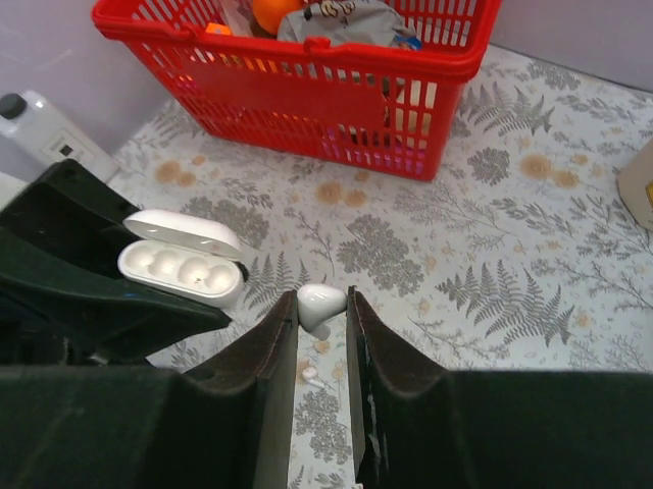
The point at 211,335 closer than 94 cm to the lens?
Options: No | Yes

Yes

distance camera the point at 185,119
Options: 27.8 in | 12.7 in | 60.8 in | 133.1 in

27.8 in

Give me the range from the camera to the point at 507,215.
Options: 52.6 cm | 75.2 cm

52.6 cm

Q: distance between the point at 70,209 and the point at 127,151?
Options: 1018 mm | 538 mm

538 mm

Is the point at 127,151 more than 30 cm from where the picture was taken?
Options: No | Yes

Yes

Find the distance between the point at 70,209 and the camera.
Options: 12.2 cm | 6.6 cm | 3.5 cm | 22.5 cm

22.5 cm

